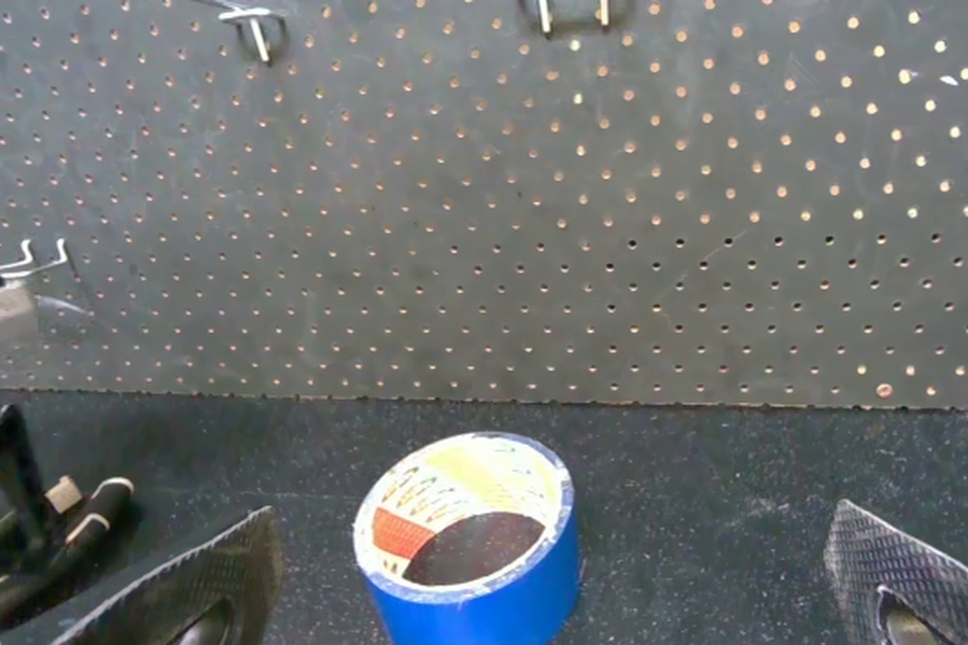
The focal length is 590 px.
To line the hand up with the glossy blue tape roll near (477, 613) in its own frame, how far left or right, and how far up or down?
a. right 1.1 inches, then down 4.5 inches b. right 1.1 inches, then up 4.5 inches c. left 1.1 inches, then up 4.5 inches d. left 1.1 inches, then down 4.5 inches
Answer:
d. left 1.1 inches, then down 4.5 inches
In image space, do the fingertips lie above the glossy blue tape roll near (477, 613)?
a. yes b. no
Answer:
a. yes
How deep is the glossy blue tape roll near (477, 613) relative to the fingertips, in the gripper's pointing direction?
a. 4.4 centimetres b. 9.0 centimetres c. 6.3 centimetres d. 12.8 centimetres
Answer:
c. 6.3 centimetres
